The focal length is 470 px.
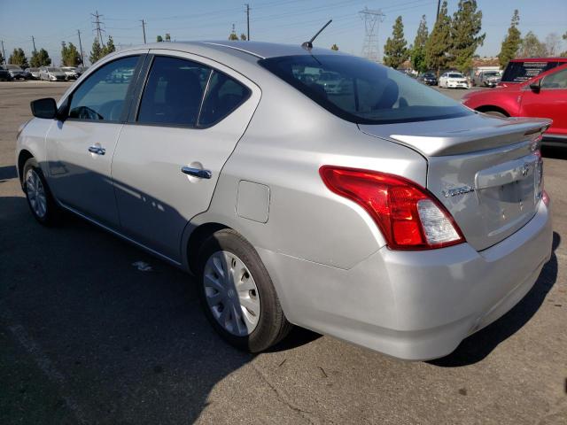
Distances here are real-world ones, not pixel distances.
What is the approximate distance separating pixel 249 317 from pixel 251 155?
2.89 feet

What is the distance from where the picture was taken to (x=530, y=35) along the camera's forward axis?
79.3 m

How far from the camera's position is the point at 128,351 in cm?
268

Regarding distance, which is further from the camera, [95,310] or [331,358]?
[95,310]

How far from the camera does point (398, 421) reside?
7.00 feet

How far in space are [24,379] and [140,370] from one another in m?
0.59

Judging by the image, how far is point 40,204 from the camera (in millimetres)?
4719

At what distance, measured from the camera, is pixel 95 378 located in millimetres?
2447

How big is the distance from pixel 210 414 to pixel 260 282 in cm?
66

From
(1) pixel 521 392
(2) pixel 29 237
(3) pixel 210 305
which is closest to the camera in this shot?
(1) pixel 521 392

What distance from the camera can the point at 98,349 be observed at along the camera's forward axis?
2707mm

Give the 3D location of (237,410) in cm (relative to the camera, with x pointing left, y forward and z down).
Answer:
(22, 223, 94)

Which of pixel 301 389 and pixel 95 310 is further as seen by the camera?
pixel 95 310

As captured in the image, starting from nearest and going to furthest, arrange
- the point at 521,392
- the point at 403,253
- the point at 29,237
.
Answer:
the point at 403,253
the point at 521,392
the point at 29,237

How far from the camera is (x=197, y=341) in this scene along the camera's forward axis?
2.78 m

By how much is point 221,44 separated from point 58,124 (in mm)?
1928

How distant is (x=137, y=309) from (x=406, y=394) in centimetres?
182

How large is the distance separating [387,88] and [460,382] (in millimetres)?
1720

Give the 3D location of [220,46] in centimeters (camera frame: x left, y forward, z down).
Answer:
(40, 293, -104)

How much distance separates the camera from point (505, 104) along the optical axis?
8312mm

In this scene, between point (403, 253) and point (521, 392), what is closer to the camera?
point (403, 253)

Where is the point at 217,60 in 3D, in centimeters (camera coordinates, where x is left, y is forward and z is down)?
(39, 274, -89)

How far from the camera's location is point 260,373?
8.18 feet
